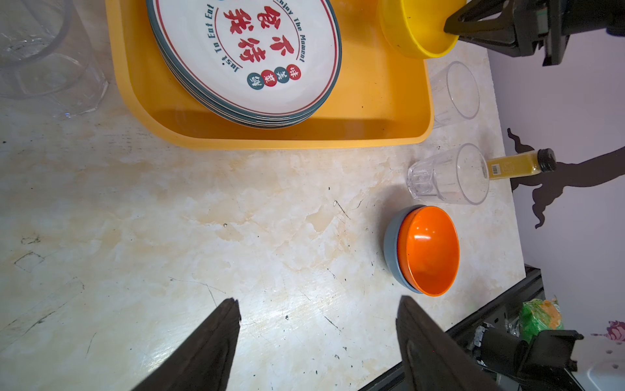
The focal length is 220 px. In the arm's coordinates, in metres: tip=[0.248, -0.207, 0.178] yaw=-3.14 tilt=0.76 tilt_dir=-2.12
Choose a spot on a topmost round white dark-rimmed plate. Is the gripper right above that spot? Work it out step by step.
Topmost round white dark-rimmed plate: at (243, 51)
Going straight down, the gripper lands at: (244, 259)
Error right in the image ≈ -0.017 m
Error up in the image ≈ 0.210 m
Image right, in the arm's axes = (cos(yaw), sin(yaw)) = (cos(-3.14), sin(-3.14)) = (-1.000, -0.002)
Image up, in the arm's axes = (-sin(yaw), cos(yaw)) = (0.002, -1.000)
Move = error right × image right + error up × image up = -0.017 × (-1.000, -0.002) + 0.210 × (0.002, -1.000) = (0.017, -0.210) m
Goal = tip + move = (0.248, -0.207) + (0.017, -0.210) = (0.265, -0.417) m
Length of the move = √(0.017² + (-0.210)²) = 0.211 m
Lined up (within 0.02 m)? 0.211 ≥ 0.02, so no
